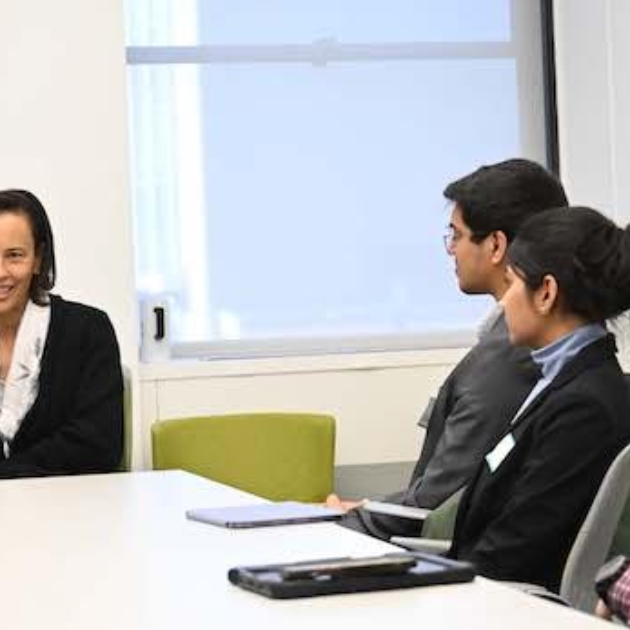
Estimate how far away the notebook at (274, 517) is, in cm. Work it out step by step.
Edges: (190, 520), (336, 509)
Physical span ≈ 28.3 cm
Apparent span = √((336 − 190)² + (520 − 509)²) = 146 px
Focal length ≈ 1870 px
Distance from the camera = focal length × physical span ÷ apparent span = 1870 × 28.3 ÷ 146 = 362.5 cm
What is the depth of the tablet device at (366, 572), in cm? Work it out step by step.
Edges: (234, 586), (469, 566)
Physical span ≈ 33.7 cm
Apparent span = √((469 − 234)² + (586 − 566)²) = 236 px
Distance from the camera = focal length × physical span ÷ apparent span = 1870 × 33.7 ÷ 236 = 267.0 cm
